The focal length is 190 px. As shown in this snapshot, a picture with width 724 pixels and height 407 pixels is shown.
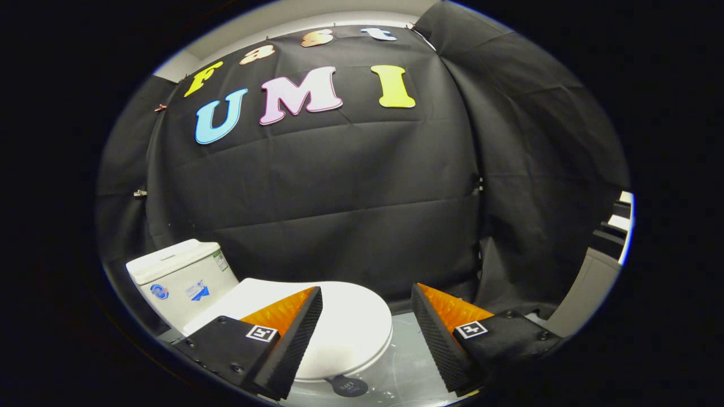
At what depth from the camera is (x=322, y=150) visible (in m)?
0.66

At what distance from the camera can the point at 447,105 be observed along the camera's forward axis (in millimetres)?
671

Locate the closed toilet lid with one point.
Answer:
(344, 321)

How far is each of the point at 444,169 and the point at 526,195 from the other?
0.37 m

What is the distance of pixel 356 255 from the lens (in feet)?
2.36

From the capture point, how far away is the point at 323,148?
0.66 m

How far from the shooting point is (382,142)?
684 mm

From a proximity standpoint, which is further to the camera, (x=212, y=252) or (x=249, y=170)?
(x=249, y=170)

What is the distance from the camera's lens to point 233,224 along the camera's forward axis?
0.63 metres

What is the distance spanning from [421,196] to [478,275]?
59.9cm

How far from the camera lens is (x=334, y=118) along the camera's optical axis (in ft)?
2.13

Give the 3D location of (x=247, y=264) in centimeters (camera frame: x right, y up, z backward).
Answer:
(-52.0, -26.5, -65.5)

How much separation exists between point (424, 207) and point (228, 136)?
0.94m

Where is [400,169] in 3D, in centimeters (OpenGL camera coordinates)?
(13.1, 18.8, -70.2)

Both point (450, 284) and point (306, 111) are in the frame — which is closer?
point (306, 111)

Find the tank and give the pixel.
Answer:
[180,276]

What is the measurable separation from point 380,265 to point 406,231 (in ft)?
0.64

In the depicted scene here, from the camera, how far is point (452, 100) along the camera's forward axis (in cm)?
66.2

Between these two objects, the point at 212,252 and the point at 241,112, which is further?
the point at 241,112
